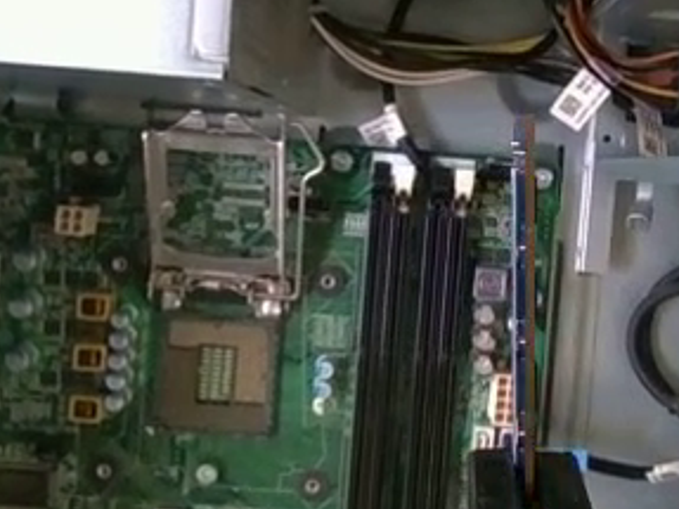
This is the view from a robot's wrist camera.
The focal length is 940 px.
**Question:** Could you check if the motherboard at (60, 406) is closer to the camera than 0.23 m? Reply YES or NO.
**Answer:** NO

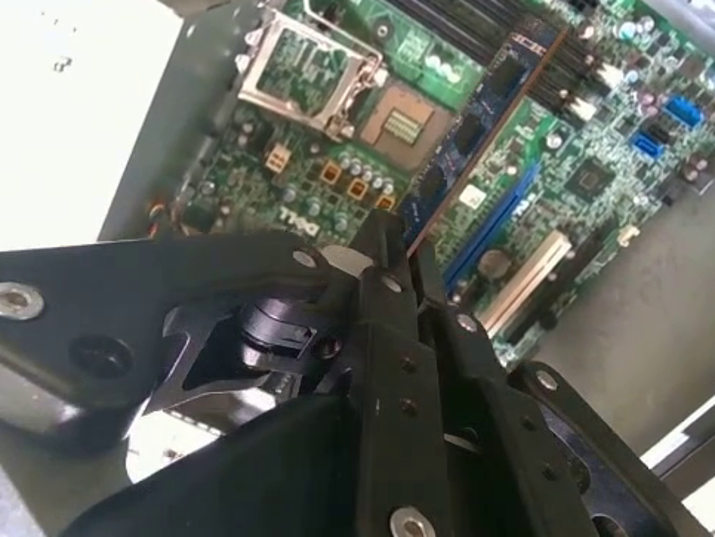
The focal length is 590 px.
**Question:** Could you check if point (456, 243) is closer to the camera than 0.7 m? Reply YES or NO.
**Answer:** YES

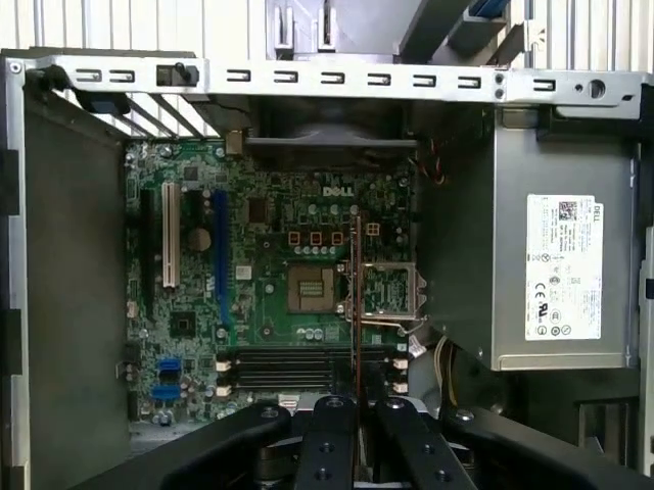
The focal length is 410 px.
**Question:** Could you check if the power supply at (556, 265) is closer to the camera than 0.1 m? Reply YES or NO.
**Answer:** NO

